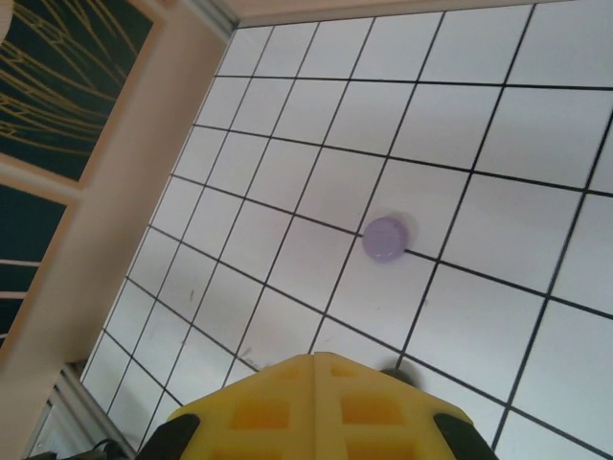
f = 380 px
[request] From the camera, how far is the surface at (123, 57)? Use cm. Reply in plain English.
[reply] About 63.6 centimetres.
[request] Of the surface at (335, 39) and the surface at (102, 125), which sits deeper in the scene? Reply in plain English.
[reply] The surface at (102, 125) is further away.
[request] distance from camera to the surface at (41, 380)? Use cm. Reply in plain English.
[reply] 67.9 centimetres from the camera.
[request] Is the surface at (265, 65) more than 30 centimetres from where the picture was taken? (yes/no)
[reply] Yes.
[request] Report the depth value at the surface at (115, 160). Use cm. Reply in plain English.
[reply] I'd estimate 67.1 centimetres.
